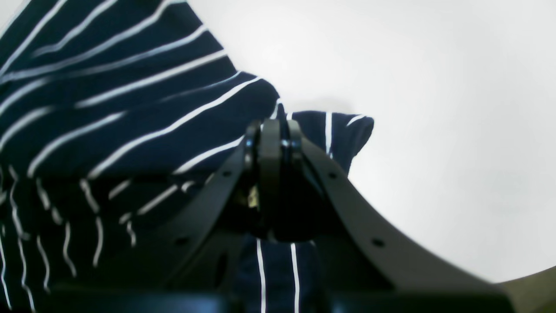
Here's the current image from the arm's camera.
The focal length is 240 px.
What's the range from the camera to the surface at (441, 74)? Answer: Estimated at 0.180 meters.
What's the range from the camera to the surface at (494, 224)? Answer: Estimated at 0.196 meters.
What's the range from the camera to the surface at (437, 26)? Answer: Estimated at 0.175 meters.
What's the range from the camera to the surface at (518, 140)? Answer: Estimated at 0.186 meters.
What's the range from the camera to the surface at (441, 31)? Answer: Estimated at 0.175 meters.
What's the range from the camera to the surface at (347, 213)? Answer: Estimated at 0.066 meters.
